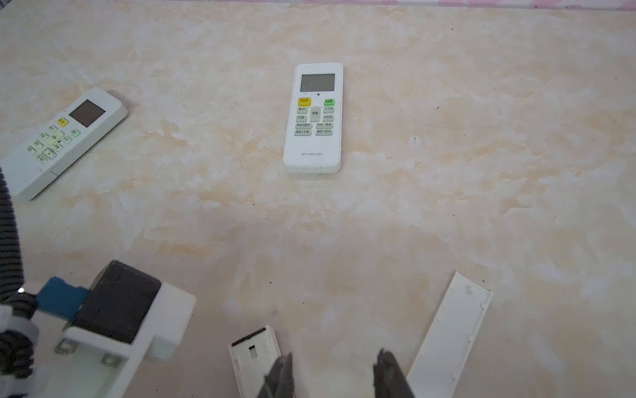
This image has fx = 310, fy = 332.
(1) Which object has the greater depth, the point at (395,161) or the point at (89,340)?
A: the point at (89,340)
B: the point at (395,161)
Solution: B
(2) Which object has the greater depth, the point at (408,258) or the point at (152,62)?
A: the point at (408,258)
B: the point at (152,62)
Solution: B
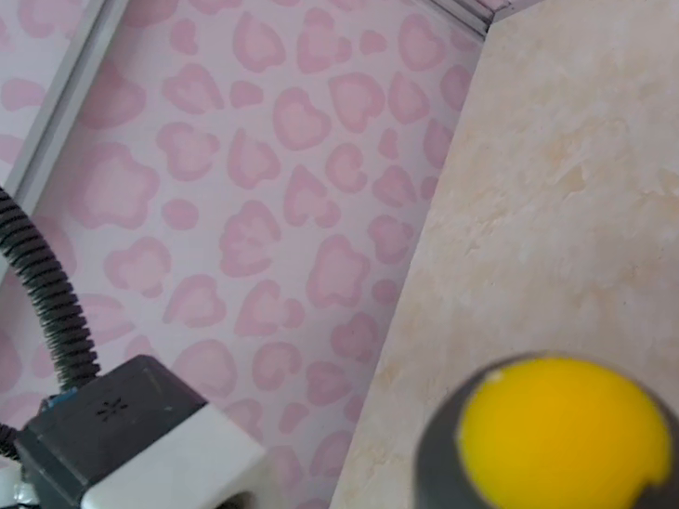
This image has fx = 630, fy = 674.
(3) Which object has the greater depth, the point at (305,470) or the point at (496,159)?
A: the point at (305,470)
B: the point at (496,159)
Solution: A
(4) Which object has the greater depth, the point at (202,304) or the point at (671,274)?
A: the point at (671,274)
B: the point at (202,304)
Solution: B
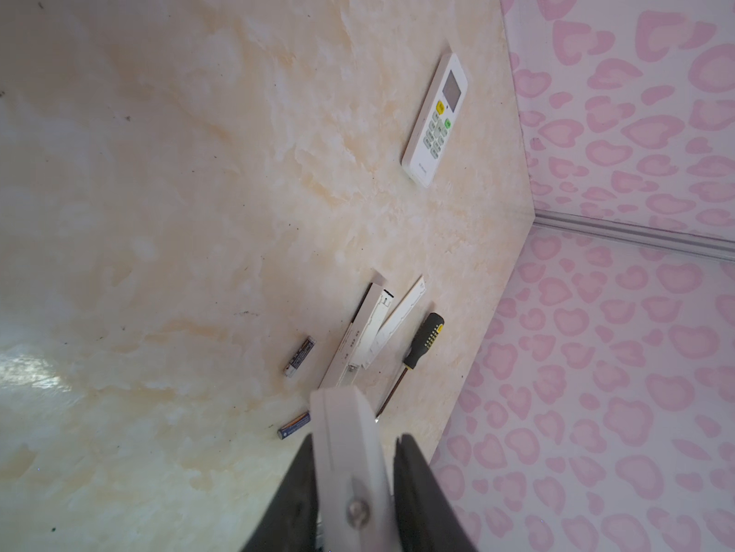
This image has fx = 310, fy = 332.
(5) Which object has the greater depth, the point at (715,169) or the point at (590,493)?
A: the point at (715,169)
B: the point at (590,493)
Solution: B
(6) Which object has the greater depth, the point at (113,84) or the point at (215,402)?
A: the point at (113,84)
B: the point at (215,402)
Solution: B
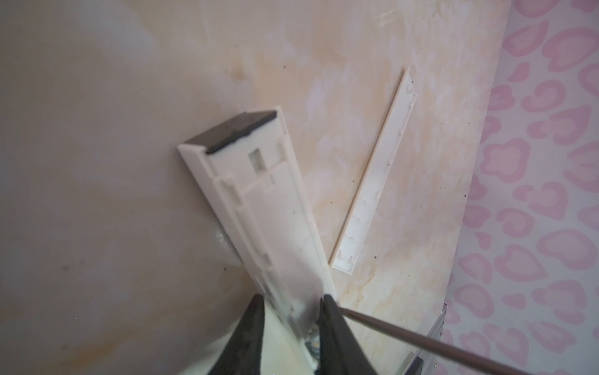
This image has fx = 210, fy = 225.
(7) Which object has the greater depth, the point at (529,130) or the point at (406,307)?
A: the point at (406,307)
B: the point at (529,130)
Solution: B
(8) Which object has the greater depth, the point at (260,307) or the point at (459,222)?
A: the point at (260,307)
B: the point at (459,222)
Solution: B
